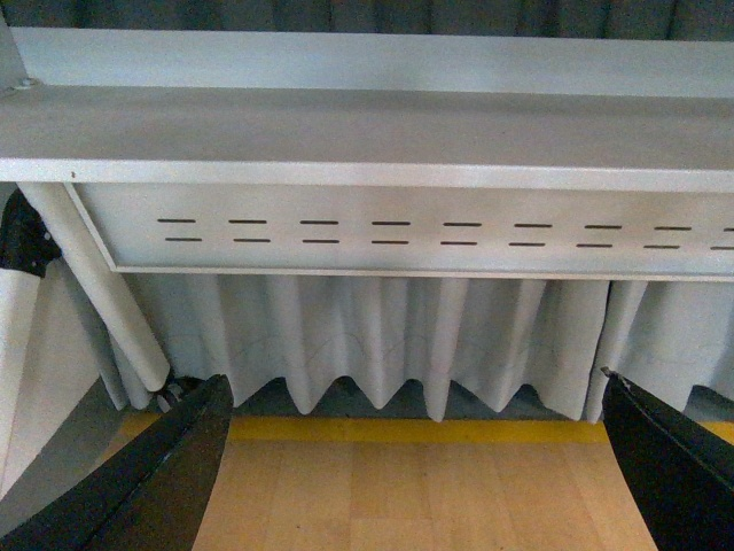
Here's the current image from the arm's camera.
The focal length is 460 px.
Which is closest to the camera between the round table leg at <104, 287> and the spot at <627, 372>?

the round table leg at <104, 287>

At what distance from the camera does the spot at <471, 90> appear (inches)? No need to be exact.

21 in

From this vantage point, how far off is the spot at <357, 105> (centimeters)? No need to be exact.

50 cm

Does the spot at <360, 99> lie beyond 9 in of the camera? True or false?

true

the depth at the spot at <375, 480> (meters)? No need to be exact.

0.73 m

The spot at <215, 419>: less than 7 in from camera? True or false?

true

